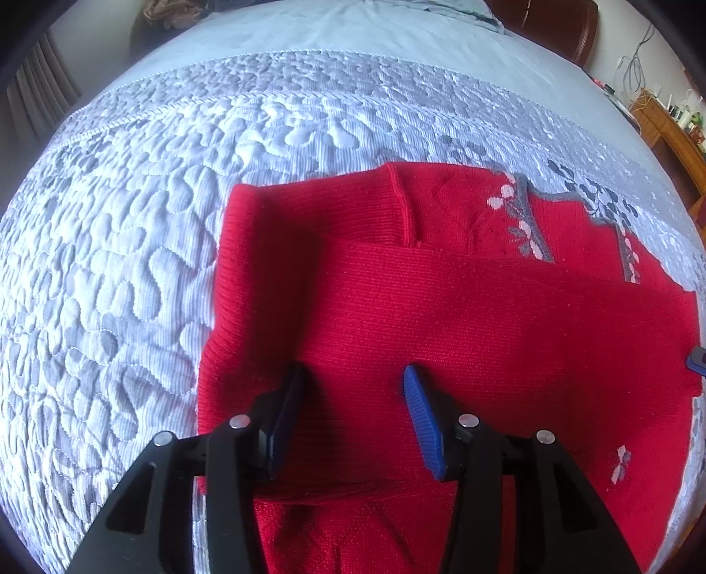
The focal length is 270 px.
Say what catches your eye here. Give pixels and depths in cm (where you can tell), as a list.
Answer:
- red knit sweater (463,318): 11.3 cm
- wooden cabinet (670,128)
- brown headboard (551,22)
- grey-white quilted bedspread (132,264): 11.7 cm

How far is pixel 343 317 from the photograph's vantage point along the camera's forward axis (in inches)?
4.43

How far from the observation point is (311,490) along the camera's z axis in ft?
0.29

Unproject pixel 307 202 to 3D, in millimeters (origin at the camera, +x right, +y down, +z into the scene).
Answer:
(-23, -49, 130)

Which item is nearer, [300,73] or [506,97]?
[300,73]

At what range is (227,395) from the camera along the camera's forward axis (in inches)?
3.67

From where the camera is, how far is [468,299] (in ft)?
0.38

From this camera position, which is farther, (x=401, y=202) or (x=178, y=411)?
(x=401, y=202)

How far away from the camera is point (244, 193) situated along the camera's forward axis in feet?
0.37

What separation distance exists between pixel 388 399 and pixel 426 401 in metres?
0.02

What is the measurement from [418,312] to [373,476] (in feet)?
0.24

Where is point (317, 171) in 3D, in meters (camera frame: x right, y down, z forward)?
(-0.022, -0.080, 0.154)

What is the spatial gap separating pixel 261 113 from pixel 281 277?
16.2 cm

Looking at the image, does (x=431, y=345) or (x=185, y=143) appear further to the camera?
(x=185, y=143)

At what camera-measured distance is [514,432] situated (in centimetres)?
9.9

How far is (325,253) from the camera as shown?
0.12m

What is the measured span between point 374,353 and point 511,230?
118 millimetres

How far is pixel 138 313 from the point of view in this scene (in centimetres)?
10.9
